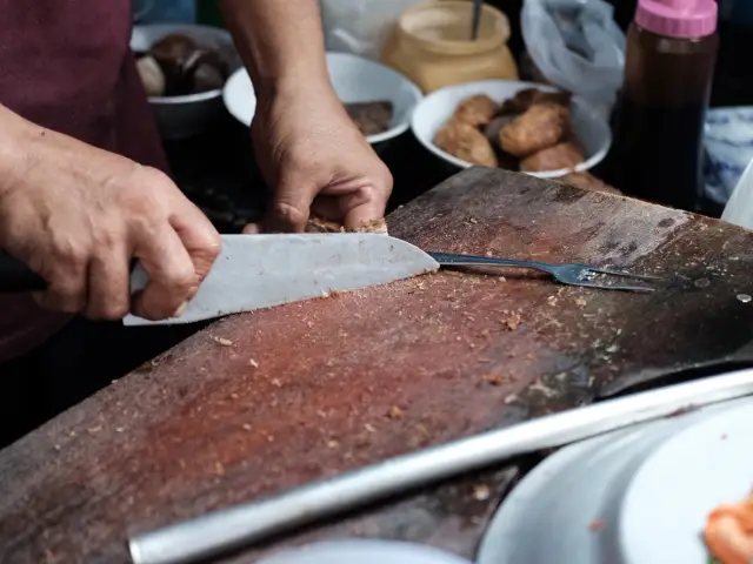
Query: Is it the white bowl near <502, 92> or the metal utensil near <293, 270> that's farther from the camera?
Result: white bowl
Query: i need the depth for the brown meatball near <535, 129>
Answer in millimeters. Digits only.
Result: 1139
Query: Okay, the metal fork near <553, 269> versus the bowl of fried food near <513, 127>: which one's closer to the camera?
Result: metal fork
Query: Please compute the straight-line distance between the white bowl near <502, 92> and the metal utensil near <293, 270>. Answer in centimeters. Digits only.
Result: 42.1
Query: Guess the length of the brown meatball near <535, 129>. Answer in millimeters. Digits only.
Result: 58
